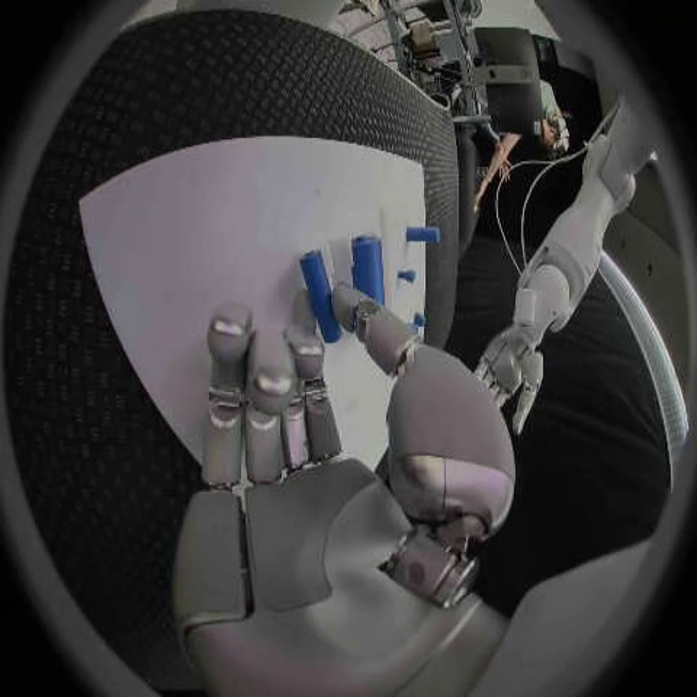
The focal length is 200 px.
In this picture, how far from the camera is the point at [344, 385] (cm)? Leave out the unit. 19.7
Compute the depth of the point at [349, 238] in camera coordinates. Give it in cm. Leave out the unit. 15.8
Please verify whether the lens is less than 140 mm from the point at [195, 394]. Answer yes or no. yes
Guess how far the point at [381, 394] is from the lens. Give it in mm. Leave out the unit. 274
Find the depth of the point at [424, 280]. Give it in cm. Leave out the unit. 33.8
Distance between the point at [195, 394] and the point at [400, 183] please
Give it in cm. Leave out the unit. 26.7
